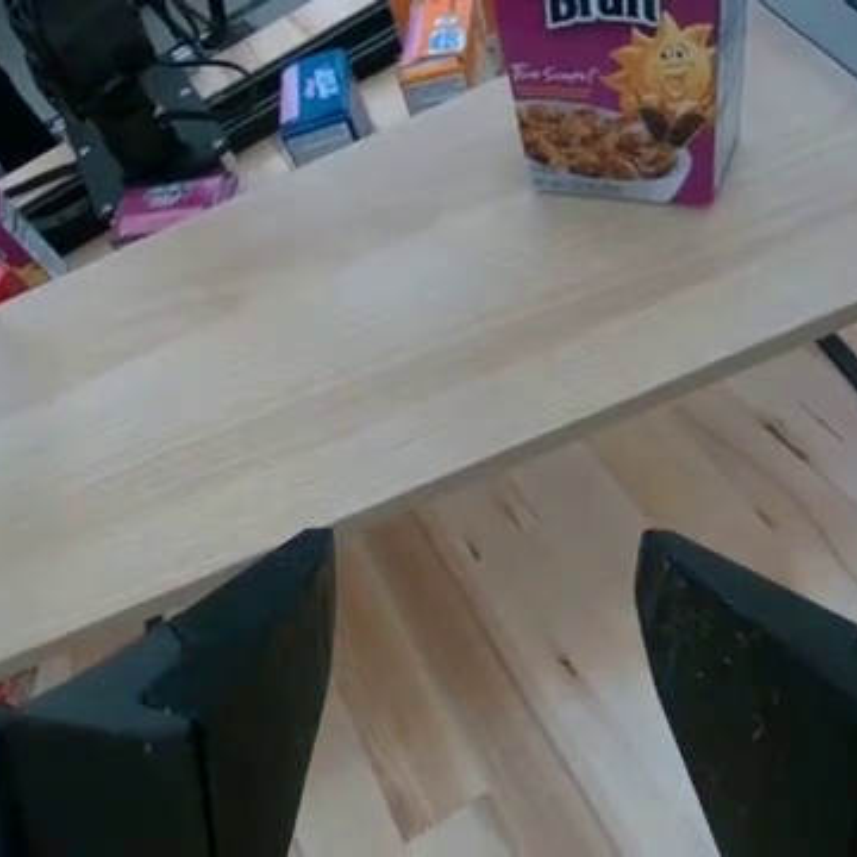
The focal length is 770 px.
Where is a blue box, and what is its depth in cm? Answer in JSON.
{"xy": [322, 122], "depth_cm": 44.4}
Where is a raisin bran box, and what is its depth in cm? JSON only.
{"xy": [624, 67], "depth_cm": 25.6}
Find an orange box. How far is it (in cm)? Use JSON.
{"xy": [443, 63], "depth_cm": 43.9}
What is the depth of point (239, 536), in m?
0.267
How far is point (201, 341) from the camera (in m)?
0.325
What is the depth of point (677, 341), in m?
0.259
